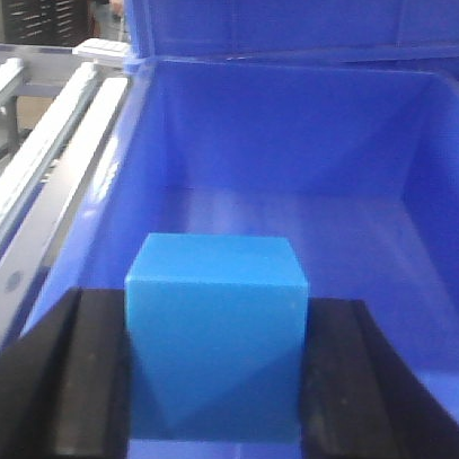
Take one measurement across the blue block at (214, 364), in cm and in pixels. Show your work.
Real size ≈ 4.3 cm
Edge pixels: (212, 441), (218, 236)
Size in pixels = sqrt((218 - 212)^2 + (441 - 236)^2) = 205 px
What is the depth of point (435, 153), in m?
0.601
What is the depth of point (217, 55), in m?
0.649
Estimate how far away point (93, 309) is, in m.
0.106
